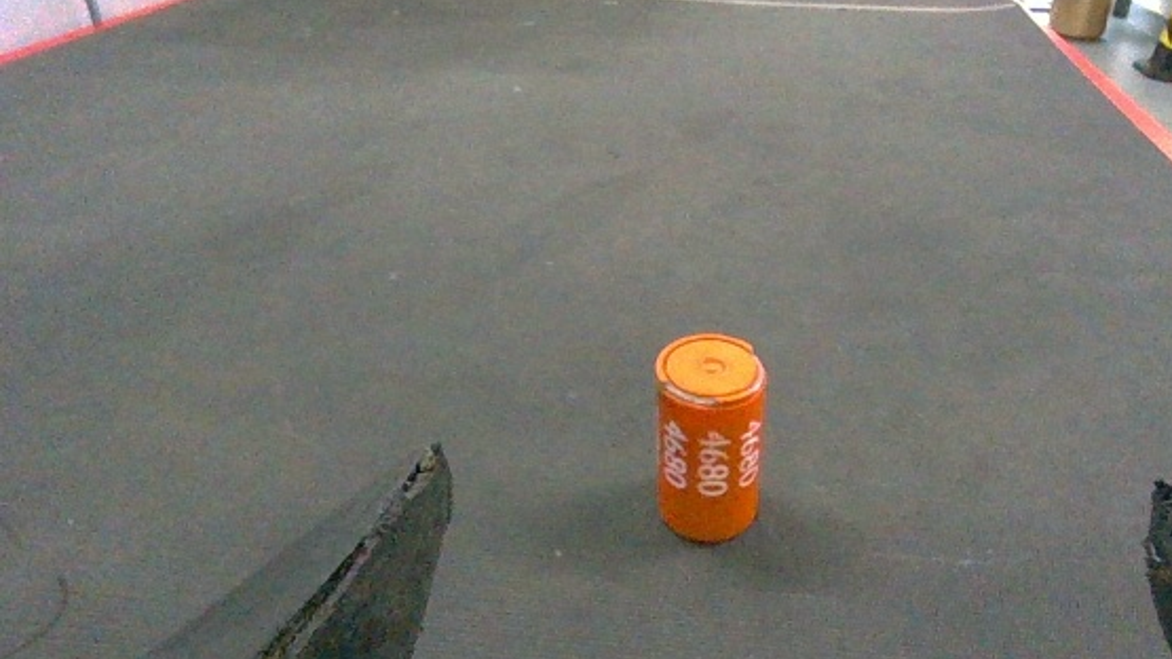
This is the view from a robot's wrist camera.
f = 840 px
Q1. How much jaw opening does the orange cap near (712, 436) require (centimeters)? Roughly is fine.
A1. I'd put it at 4 cm.

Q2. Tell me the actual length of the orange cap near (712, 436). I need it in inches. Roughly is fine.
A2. Roughly 4 in.

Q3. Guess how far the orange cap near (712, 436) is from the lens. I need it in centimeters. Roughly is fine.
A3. 33 cm or so.

